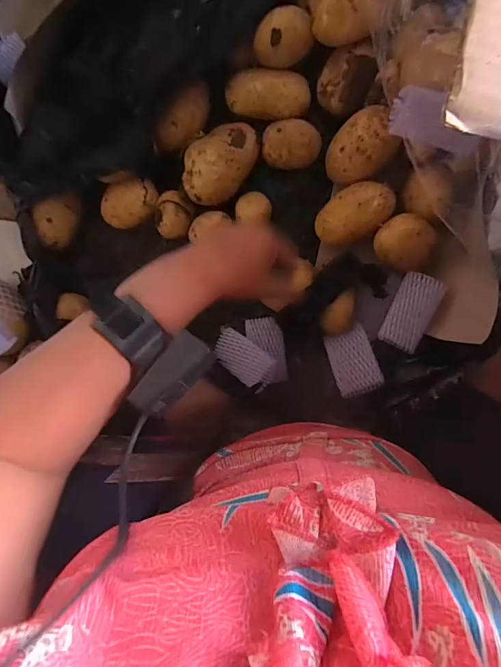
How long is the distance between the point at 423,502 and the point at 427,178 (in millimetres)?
427

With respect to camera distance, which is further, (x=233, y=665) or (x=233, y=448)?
(x=233, y=448)

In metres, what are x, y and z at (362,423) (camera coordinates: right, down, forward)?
(0.147, 0.118, 0.502)

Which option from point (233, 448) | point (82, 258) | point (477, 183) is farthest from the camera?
point (82, 258)

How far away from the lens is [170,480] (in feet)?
1.18

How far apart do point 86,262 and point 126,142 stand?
7.66 inches

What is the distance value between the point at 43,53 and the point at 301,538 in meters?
0.61

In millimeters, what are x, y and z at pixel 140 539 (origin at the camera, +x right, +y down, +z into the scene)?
(-59, 112, 211)

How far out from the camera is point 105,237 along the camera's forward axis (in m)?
0.62

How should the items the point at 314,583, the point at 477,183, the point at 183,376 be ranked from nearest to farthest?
1. the point at 314,583
2. the point at 183,376
3. the point at 477,183

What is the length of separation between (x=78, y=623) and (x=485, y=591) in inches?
6.67

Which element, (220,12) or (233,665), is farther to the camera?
(220,12)

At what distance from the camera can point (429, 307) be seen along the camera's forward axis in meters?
0.51

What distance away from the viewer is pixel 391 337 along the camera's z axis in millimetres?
508

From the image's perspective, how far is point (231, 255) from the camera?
1.109 feet

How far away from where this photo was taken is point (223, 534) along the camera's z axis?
206 millimetres

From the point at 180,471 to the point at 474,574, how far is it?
273 mm

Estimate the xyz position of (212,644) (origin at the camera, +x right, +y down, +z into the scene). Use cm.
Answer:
(-1.5, 12.8, 15.8)

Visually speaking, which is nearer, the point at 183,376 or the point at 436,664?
the point at 436,664

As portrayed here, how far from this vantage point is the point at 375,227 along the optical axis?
51.5 centimetres

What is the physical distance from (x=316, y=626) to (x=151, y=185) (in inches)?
22.20

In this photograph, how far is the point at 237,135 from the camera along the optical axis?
1.812 feet

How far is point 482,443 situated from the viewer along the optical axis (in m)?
0.37
